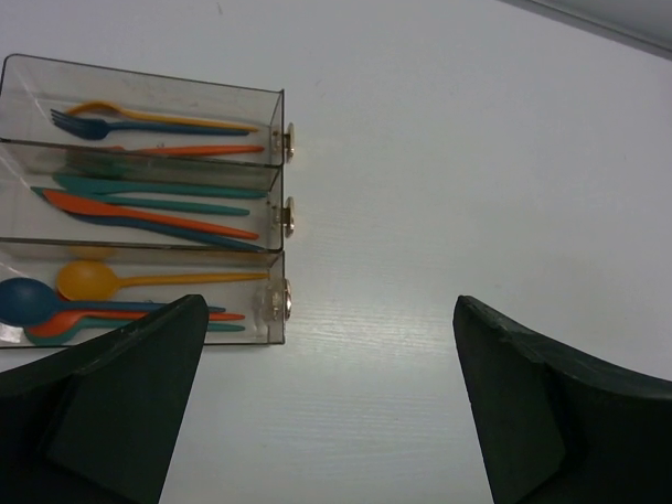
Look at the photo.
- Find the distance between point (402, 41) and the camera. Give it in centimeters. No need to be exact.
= 54
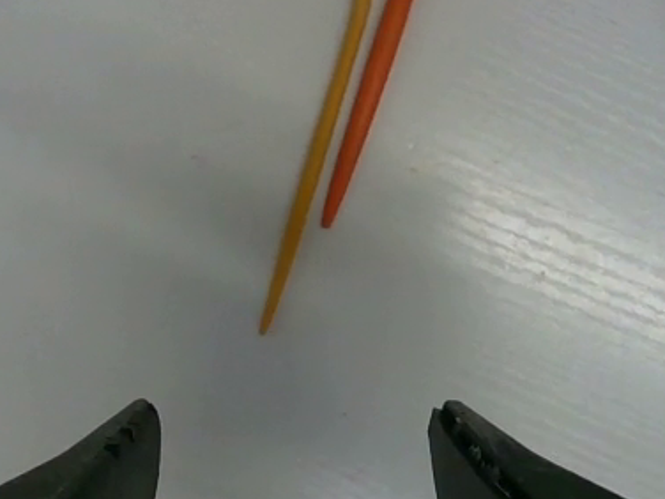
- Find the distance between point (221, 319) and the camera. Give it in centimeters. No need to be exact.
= 26
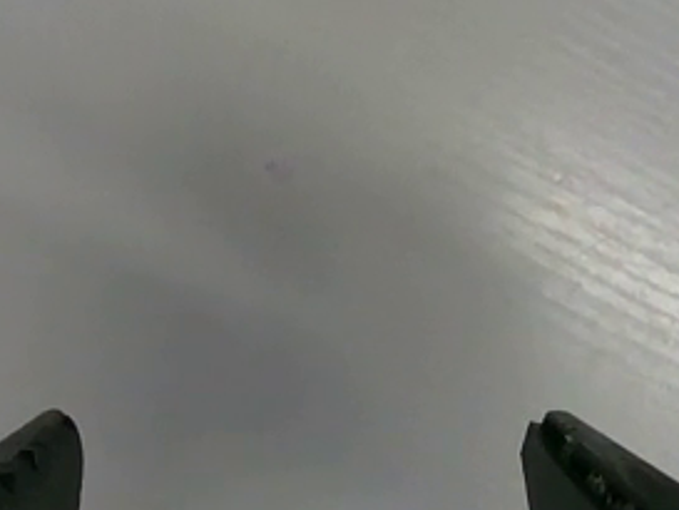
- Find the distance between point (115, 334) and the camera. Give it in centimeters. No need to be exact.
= 28
